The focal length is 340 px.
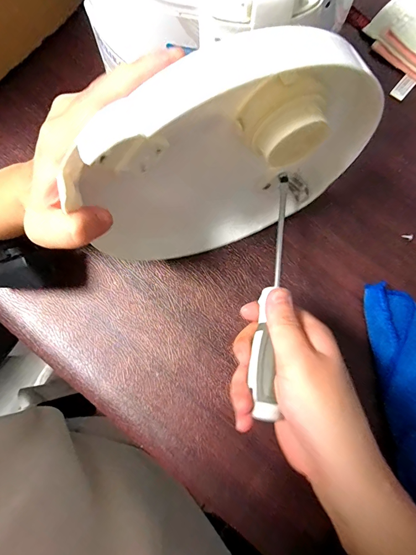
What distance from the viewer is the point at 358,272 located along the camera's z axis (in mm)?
335

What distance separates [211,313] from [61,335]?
0.14 m

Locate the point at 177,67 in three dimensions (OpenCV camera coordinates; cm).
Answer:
(-1.3, -9.1, 14.7)

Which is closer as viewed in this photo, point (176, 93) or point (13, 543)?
point (176, 93)

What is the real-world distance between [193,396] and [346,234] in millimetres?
223

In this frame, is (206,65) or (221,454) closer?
(206,65)

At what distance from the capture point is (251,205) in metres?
0.31

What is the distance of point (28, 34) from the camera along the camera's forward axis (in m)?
0.36

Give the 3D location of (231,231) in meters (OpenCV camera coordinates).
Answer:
(0.023, -0.045, 0.334)

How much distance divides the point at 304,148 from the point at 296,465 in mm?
197

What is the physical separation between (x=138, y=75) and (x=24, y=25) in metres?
0.31

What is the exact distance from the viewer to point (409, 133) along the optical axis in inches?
15.02

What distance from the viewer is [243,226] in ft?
1.09

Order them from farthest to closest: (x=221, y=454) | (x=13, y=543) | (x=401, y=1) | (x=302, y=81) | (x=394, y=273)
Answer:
1. (x=401, y=1)
2. (x=394, y=273)
3. (x=221, y=454)
4. (x=13, y=543)
5. (x=302, y=81)

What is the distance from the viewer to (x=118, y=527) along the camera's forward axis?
10.99 inches

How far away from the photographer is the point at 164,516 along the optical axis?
1.098 feet

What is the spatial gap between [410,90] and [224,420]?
40.8cm

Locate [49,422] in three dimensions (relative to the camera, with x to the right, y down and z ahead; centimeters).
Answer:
(-16.9, 15.4, 36.2)

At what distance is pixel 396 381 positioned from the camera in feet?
0.99

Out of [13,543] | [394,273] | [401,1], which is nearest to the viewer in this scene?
[13,543]

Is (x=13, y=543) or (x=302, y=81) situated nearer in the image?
(x=302, y=81)

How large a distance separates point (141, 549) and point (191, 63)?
1.097 feet

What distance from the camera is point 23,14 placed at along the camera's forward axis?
343 millimetres
